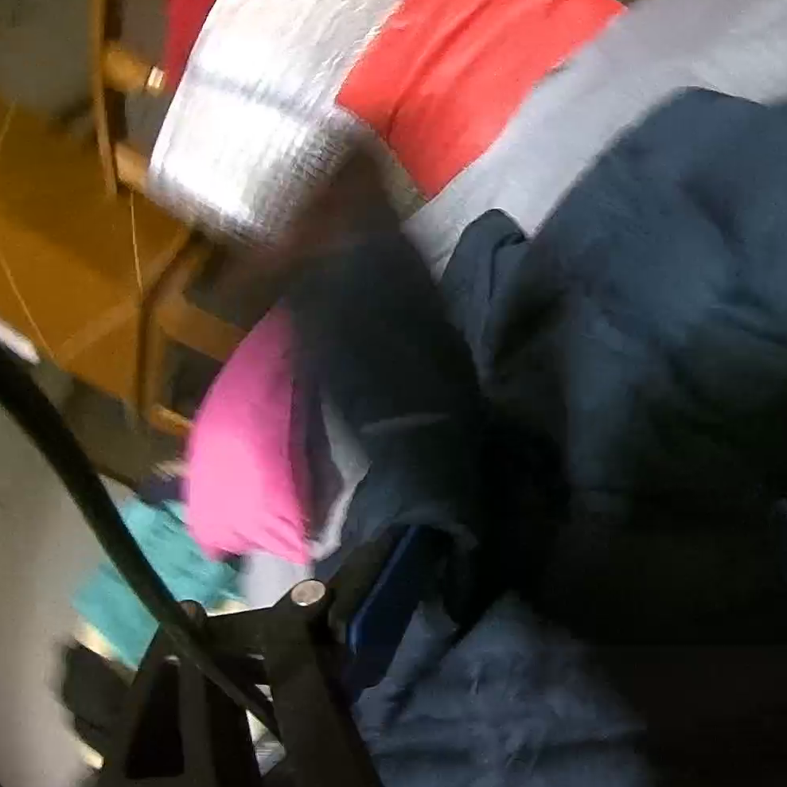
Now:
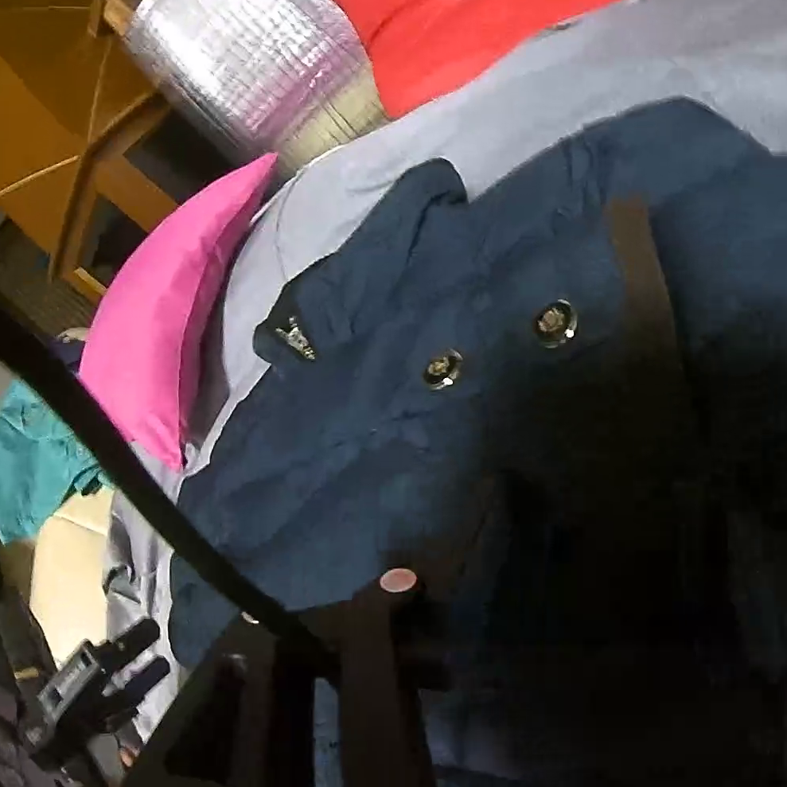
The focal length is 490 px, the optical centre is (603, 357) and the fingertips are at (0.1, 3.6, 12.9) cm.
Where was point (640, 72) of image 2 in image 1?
[641, 81]
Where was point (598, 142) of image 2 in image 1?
[628, 148]
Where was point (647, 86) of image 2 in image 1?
[651, 90]
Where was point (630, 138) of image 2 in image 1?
[655, 135]
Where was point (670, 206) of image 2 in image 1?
[708, 178]
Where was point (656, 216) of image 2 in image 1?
[699, 190]
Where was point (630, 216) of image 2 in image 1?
[676, 198]
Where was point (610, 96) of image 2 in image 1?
[624, 109]
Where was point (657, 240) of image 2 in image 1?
[707, 210]
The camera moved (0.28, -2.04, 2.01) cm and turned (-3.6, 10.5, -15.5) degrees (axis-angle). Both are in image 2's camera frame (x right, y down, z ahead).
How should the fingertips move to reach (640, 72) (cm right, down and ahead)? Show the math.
Match in image 1: (641, 81)
Lens distortion: too large to triangulate
Estimated depth ≈ 27.5 cm
Right of the camera ≈ 2.3 cm
Down from the camera ≈ -18.4 cm
Offset = (right, down, depth) - fingertips = (2.3, -18.4, 27.5) - (0.1, 3.6, 12.9) = (2.2, -22.0, 14.6) cm
Between the fingers? no
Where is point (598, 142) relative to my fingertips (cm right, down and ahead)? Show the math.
Match in image 1: (628, 148)
Lens distortion: small
Corrected for the turn = (628, 148) rotated by (3.6, -10.5, 15.5) degrees = (599, 114)
Parallax in y = 114 - 142 = -28 px
Pixels from centre = 114 - 357 = -243 px
Depth = (focal length · move down - pixels from centre · move ahead) / parallax = (490 · (-2.04) - (-243) · 2.01) / (-28) = (-999.6 - (-488.43)) / (-28) = -511.17 / (-28) = 18.3 cm
Right of the camera ≈ -0.2 cm
Down from the camera ≈ -8.6 cm
Offset = (right, down, depth) - fingertips = (-0.2, -8.6, 18.3) - (0.1, 3.6, 12.9) = (-0.3, -12.2, 5.4) cm
Between the fingers? no
